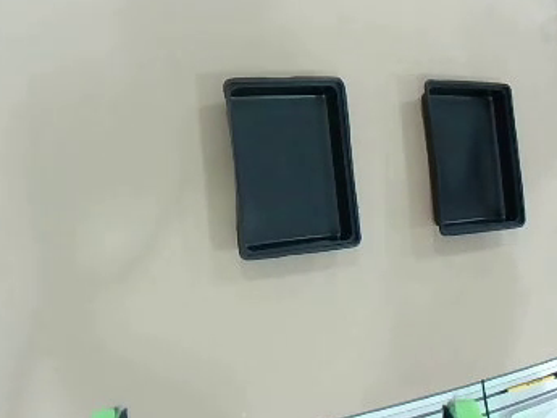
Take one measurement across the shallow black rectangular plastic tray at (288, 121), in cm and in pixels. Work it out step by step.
Physical size ≈ 12.9 cm
Edges: (234, 169), (350, 159)
Apparent size = √((350 − 234)² + (169 − 159)²) = 116 px
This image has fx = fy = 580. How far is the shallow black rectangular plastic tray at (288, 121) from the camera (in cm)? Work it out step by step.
Depth = focal length × physical size / apparent size = 580 × 12.9 / 116 = 64.5 cm
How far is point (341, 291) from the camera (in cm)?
66.2
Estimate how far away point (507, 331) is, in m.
0.744
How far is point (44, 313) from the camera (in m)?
0.555
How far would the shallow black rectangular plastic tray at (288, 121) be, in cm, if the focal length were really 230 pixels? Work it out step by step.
Depth = focal length × physical size / apparent size = 230 × 12.9 / 116 = 25.6 cm
